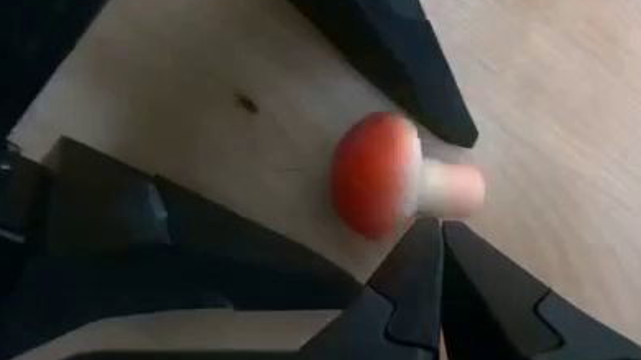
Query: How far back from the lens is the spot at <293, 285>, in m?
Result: Approximately 0.117 m.
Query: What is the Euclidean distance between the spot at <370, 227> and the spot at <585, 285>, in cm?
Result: 6.0 cm or so.
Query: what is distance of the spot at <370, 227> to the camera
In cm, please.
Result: The depth is 11.9 cm.
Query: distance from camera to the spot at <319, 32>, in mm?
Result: 133 mm, roughly.
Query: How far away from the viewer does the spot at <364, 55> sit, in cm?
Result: Its depth is about 11.8 cm.
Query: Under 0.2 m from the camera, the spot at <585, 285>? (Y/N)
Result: Y
